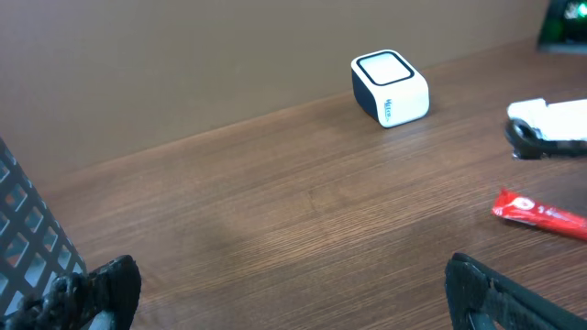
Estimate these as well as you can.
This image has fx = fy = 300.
How far past the fingertips, in the pointing direction, is the red packet at (516,207)? Report lengths in millimeters. Leave out the unit. 163
Test item: indicate whether the red packet at (516,207) is located left or right of the gripper. right
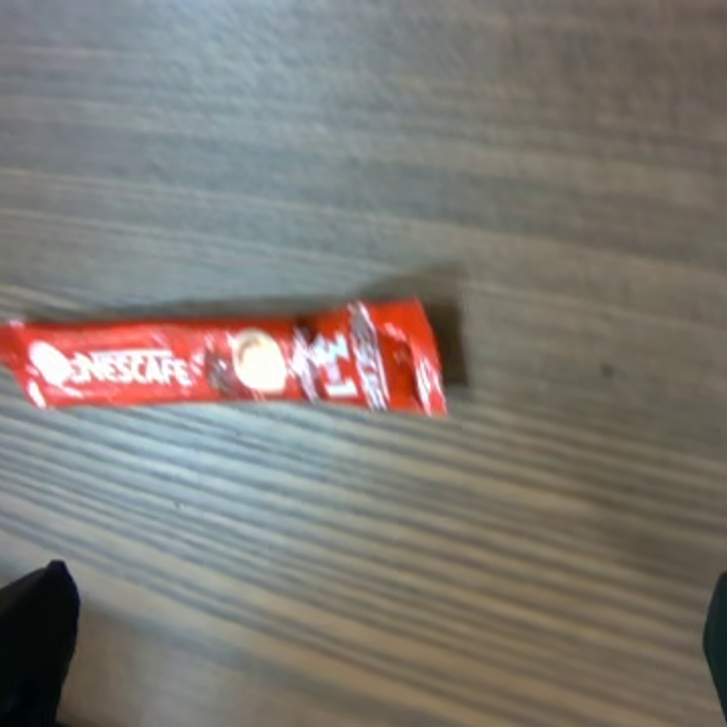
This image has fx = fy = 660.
How far past the fingertips, in the pointing direction, is the red stick packet at (350,354)? Report lengths in millimeters. Leave out the unit. 86
Test item: indicate whether the red stick packet at (350,354) is located left or right of the gripper. left
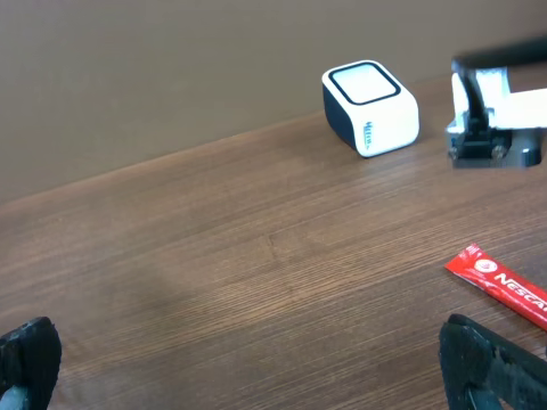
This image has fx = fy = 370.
How far past the fingertips, in the pointing direction, is the red packet at (474,267)? Report lengths in millimeters. Leave out the unit. 172
Test item: indicate whether the red packet at (474,267) is located left or right of the gripper. right
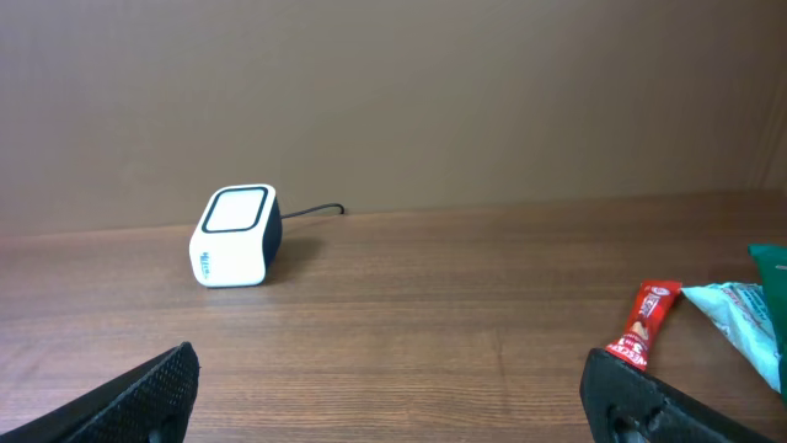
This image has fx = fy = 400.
How far past the fingertips, in the pointing direction, is the red stick packet at (659,291)? Report lengths in millimeters. Leave out the unit. 243
Test item: indicate whether the red stick packet at (659,291) is located left or right of the gripper. right
